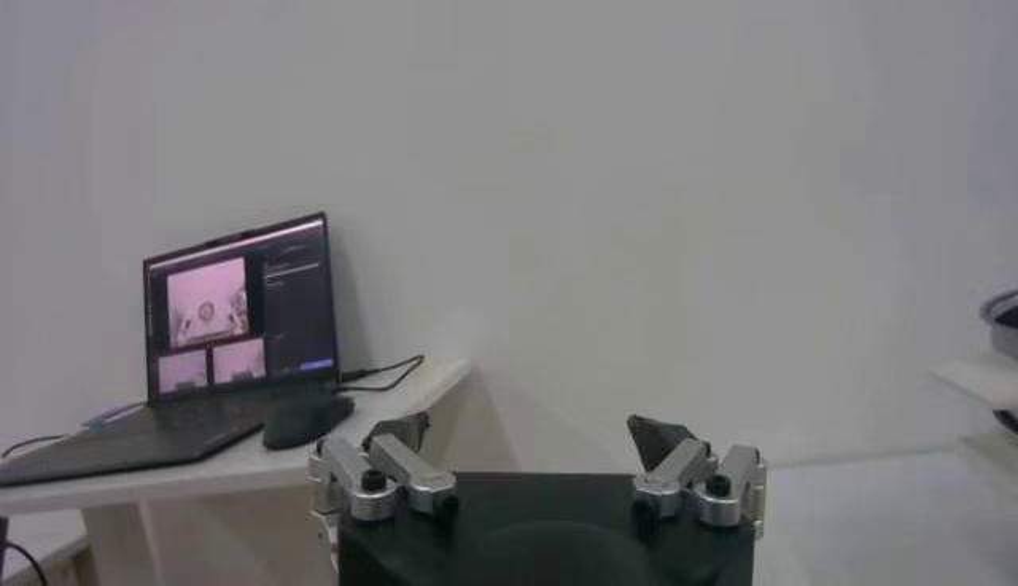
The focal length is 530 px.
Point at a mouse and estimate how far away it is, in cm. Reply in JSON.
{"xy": [306, 418], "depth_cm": 49.0}
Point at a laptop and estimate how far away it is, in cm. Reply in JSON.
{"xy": [242, 352], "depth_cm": 76.9}
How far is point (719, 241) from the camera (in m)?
0.659
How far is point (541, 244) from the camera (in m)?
0.710
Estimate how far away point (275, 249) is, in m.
0.772
